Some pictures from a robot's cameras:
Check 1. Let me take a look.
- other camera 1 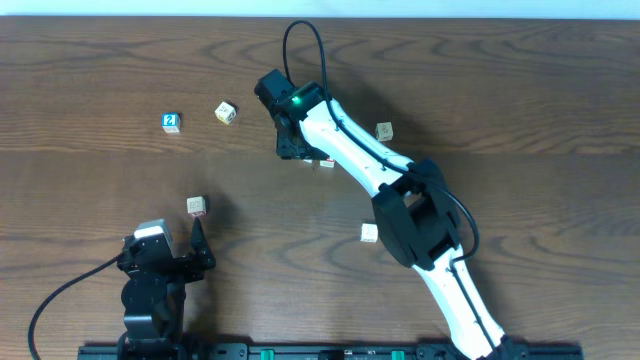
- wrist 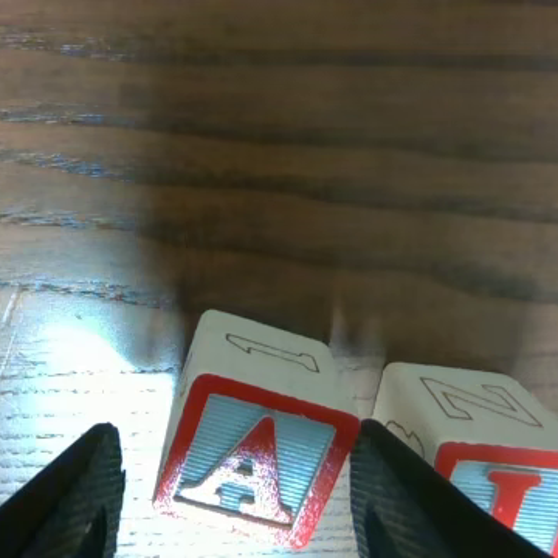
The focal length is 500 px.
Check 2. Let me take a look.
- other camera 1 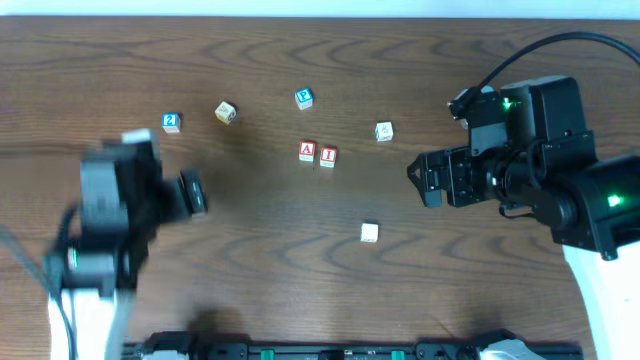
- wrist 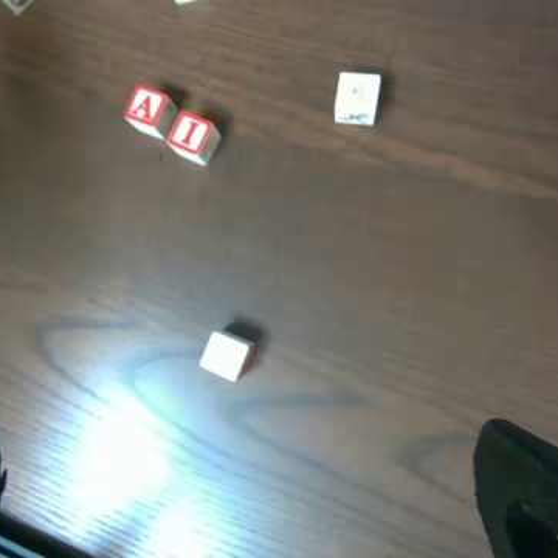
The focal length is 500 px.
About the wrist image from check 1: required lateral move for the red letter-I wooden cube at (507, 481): right
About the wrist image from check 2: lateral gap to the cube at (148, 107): left by 0.07 m
